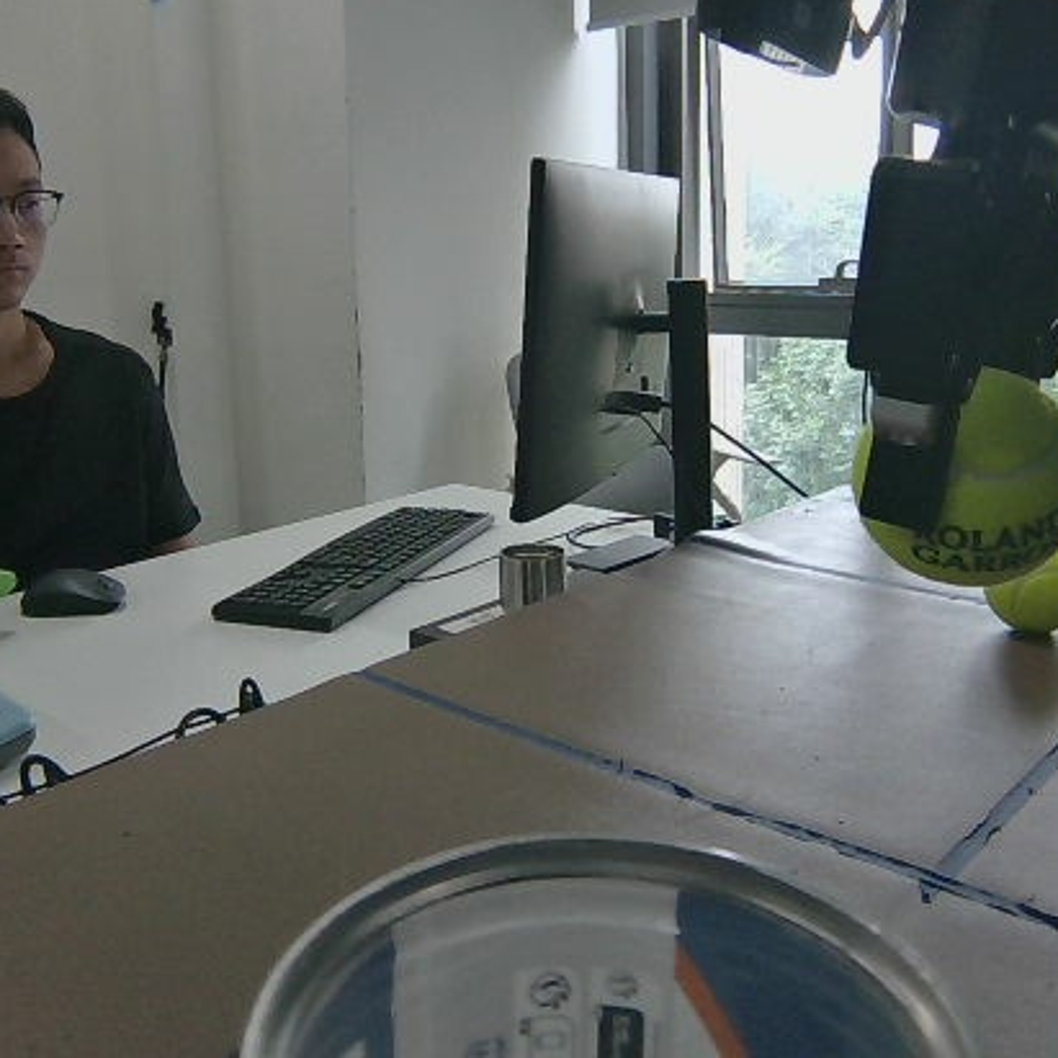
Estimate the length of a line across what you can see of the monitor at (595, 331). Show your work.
True size: about 31.7 cm
Edge pixels: (591, 489), (600, 168)
Apparent size = sqrt((600 - 591)^2 + (489 - 168)^2) = 321 px
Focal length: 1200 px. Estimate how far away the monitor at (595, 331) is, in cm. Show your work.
Distance = focal length * true size / apparent size = 1200 * 31.7 / 321 = 118.5 cm
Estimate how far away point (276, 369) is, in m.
2.635
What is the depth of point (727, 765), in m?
0.656
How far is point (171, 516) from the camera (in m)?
1.616
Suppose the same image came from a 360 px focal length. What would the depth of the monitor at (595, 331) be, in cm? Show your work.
Distance = focal length * true size / apparent size = 360 * 31.7 / 321 = 35.6 cm
